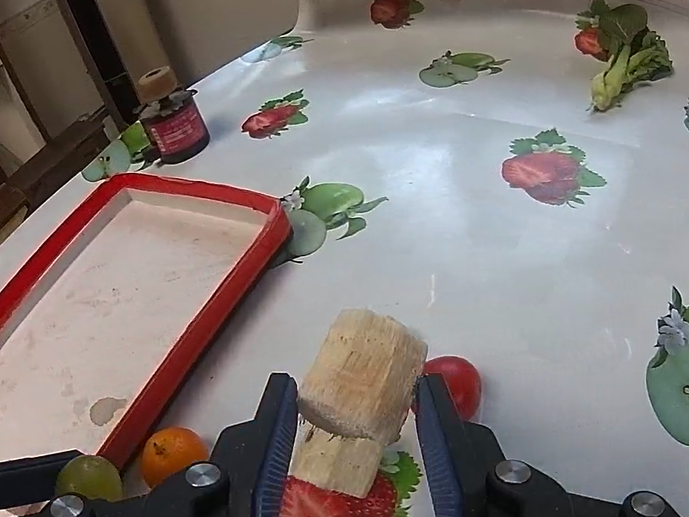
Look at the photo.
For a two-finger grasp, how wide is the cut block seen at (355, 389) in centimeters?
The cut block seen at (355, 389): about 2.7cm.
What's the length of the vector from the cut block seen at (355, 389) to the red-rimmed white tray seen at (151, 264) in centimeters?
About 26.1cm apart.
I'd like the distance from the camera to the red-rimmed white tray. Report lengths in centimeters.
Approximately 32.2cm.
